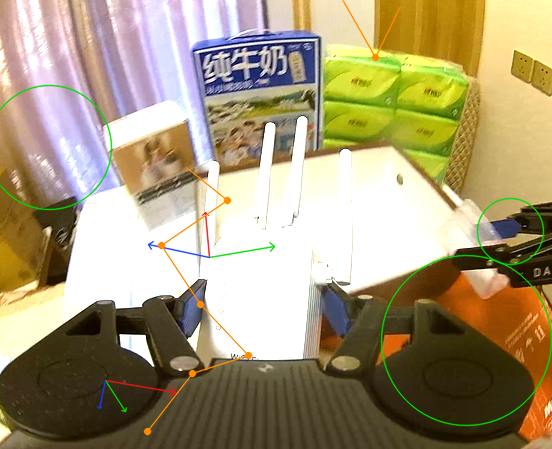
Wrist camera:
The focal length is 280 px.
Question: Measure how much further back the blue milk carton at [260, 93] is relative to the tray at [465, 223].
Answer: by 0.25 metres

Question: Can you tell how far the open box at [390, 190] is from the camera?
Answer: I'd estimate 0.49 metres.

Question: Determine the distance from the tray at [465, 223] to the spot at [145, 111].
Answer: 0.50 metres

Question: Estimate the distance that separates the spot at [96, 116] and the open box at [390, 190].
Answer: Roughly 1.33 metres.

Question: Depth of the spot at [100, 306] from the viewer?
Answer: Depth: 0.08 metres.

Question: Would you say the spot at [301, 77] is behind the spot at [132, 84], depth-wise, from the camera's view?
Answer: No.

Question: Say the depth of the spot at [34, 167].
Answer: Roughly 1.10 metres from the viewpoint.

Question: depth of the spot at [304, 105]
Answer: Roughly 0.50 metres.

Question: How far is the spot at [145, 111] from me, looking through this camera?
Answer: The depth is 0.42 metres.

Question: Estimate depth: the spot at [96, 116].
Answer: It's roughly 1.07 metres from the lens.

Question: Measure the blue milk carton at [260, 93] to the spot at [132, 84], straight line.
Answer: approx 0.99 metres

